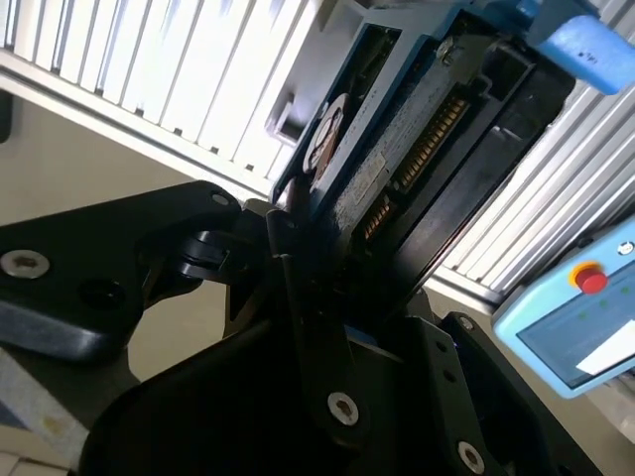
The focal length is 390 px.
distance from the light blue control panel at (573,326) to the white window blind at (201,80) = 0.52 meters
